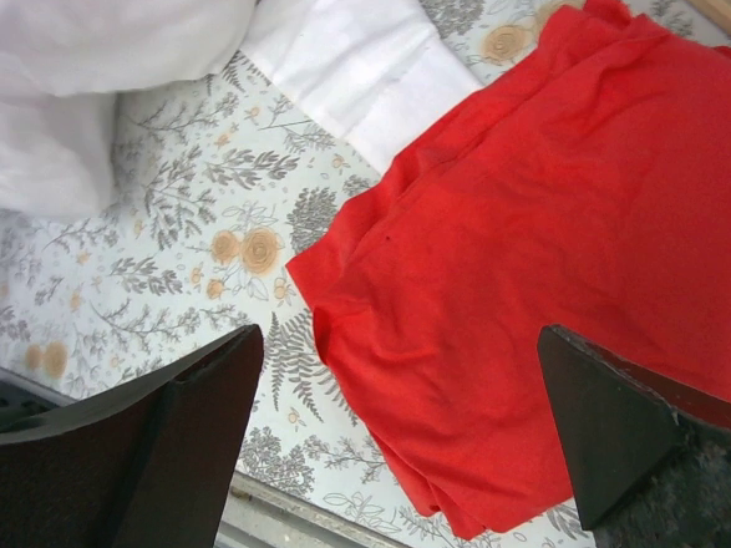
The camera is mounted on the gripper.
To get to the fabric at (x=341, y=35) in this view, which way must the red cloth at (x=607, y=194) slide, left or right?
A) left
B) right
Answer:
A
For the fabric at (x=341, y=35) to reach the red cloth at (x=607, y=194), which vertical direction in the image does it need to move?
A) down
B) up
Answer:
A
